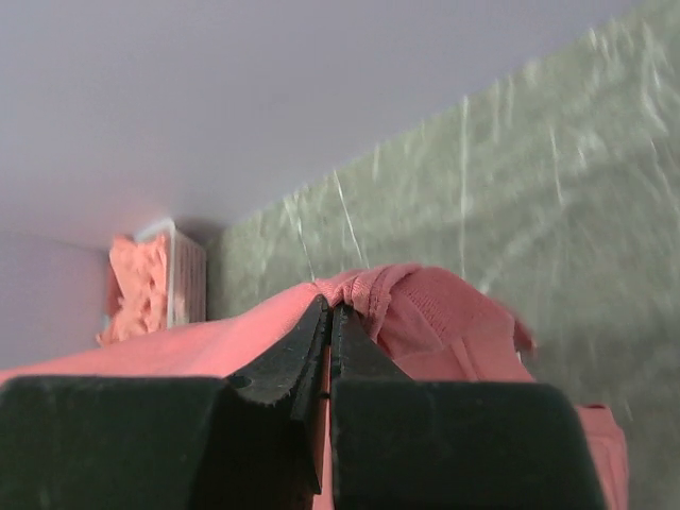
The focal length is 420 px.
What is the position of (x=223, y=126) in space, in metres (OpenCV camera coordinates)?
(-0.176, -0.178, 0.588)

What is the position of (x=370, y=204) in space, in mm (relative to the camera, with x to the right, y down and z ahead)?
(34, -75, 649)

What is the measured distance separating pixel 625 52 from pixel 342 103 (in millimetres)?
338

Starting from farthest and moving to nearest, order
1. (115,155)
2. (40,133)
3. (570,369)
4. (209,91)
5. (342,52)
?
1. (115,155)
2. (40,133)
3. (209,91)
4. (342,52)
5. (570,369)

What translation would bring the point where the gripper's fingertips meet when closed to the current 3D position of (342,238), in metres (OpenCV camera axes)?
(-0.004, -0.041, 0.520)

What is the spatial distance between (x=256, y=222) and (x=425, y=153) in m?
0.368

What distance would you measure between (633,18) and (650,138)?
0.493 feet

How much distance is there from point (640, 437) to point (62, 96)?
0.729 m

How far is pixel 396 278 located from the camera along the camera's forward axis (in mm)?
146

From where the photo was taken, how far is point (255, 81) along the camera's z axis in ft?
1.693

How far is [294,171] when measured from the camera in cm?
71.5

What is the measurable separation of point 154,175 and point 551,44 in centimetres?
61.2

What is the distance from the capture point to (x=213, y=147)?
62.9 cm

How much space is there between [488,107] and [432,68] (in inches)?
3.73

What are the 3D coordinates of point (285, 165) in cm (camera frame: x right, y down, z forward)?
(-10.5, -14.5, 69.4)

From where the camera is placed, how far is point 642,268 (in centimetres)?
41.5

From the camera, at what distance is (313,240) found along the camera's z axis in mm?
708

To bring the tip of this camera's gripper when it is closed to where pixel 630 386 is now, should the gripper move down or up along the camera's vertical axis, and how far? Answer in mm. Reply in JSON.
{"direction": "down", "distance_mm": 111}

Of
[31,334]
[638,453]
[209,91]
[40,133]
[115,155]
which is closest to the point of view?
[638,453]

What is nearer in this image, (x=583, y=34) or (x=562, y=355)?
(x=562, y=355)

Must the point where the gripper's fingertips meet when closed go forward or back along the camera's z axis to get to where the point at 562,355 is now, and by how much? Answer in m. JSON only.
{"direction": "forward", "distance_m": 0.292}

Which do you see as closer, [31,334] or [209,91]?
[209,91]

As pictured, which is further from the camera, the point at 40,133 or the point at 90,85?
the point at 40,133

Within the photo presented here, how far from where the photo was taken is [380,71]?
0.524 meters

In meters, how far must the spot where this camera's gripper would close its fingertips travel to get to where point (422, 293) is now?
0.032

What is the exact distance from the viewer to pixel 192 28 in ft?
1.427

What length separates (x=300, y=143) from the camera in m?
0.644
